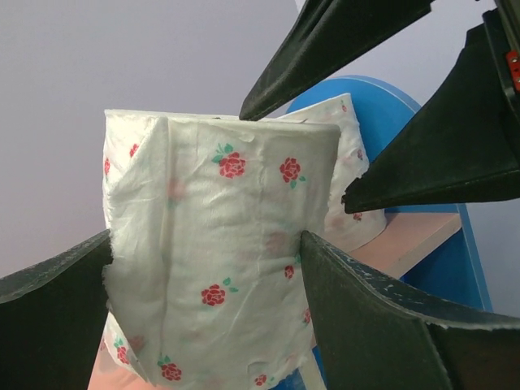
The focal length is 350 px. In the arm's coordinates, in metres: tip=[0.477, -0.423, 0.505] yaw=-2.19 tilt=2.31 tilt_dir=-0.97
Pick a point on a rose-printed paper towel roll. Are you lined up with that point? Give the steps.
Rose-printed paper towel roll: at (222, 244)
Spot straight below the gripper: (255, 361)
Error right in the picture ≈ 0.006 m (measured parallel to the ground, though from here the point appears left of the landing spot)
Error up in the picture ≈ -0.017 m (measured parallel to the ground, though from here the point appears above the landing spot)
Picture right, in the arm's axes = (cos(yaw), sin(yaw)) = (cos(-2.19), sin(-2.19)) = (-0.580, -0.814)
Picture up, in the arm's axes = (-sin(yaw), cos(yaw)) = (0.814, -0.580)
Move = error right × picture right + error up × picture up = 0.006 × (-0.580, -0.814) + (-0.017) × (0.814, -0.580) = (-0.017, 0.005) m
New position = tip + move = (0.477, -0.423) + (-0.017, 0.005) = (0.460, -0.418) m
Length of the move = √((-0.017)² + 0.005²) = 0.018 m
Lined up (within 0.02 m)? 0.018 < 0.02, so yes
